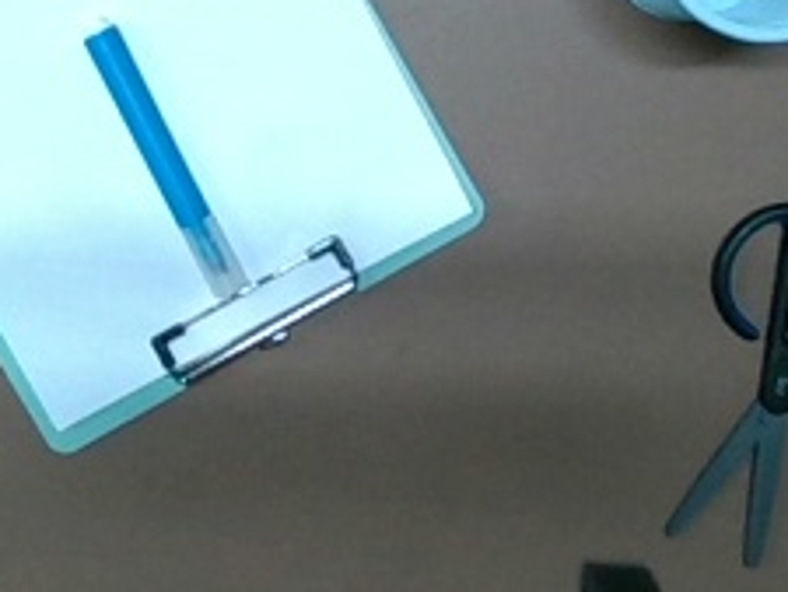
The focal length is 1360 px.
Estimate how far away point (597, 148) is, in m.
0.60
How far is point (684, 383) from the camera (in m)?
0.60
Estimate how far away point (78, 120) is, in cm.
59.5
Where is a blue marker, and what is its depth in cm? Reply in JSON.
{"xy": [106, 43], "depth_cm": 58.2}
